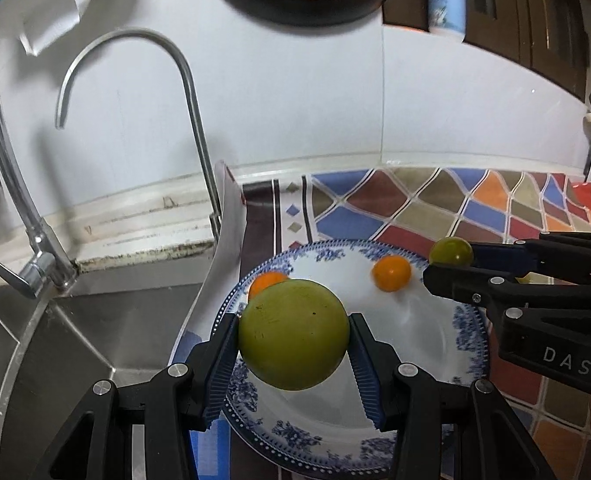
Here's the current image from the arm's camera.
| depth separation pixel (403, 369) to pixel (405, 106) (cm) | 24.8 |
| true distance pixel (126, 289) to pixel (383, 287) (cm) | 29.5 |
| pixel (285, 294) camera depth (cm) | 10.0 |
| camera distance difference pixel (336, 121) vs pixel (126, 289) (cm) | 4.4 |
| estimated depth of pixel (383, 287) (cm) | 22.3 |
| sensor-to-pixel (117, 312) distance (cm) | 25.6 |
